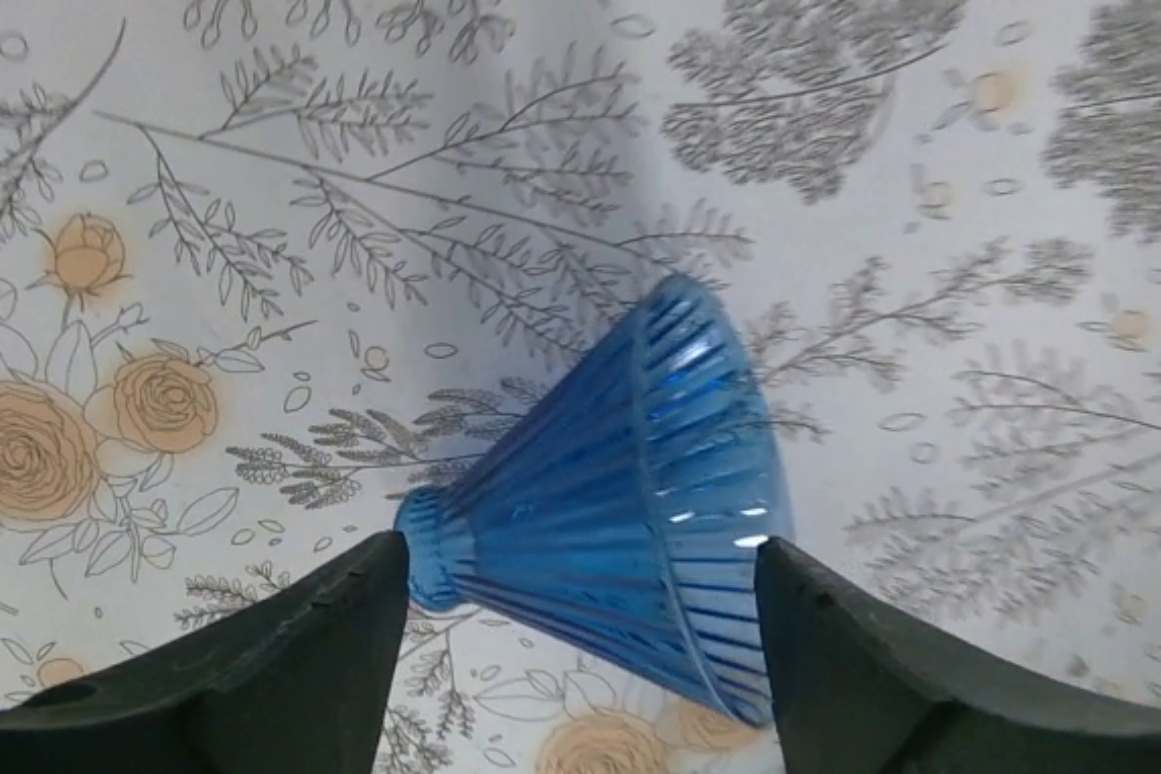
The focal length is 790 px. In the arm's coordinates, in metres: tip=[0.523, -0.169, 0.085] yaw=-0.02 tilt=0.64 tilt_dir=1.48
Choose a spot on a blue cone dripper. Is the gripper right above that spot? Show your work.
Blue cone dripper: at (610, 523)
Spot straight below the gripper: (577, 537)
Gap right in the image ~ 0.006 m
Gap up in the image ~ 0.004 m
Image right, in the arm's axes = (cos(yaw), sin(yaw)) = (cos(-0.02), sin(-0.02)) = (1.000, -0.020)
Image up, in the arm's axes = (-sin(yaw), cos(yaw)) = (0.020, 1.000)
Move = gap right * image right + gap up * image up = 0.006 * (1.000, -0.020) + 0.004 * (0.020, 1.000) = (0.006, 0.004) m
Target = tip + move = (0.523, -0.169) + (0.006, 0.004) = (0.529, -0.165) m
Distance to move = sqrt(0.006**2 + 0.004**2) = 0.007 m
Lined up (within 0.02 m)? 0.007 < 0.02, so yes
